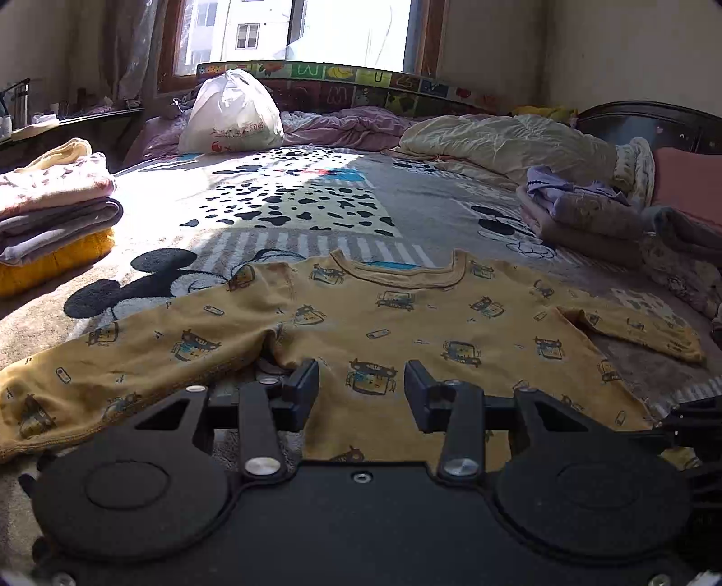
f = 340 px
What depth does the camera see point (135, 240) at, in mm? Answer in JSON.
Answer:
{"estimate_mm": 354}
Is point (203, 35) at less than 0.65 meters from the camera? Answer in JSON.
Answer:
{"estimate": false}
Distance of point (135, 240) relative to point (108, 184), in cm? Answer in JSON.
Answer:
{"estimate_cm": 8.6}
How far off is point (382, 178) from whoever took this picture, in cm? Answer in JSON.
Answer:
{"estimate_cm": 78.9}
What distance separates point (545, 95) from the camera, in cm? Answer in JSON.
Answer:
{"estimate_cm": 162.4}
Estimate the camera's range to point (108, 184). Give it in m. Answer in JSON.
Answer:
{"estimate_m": 0.290}
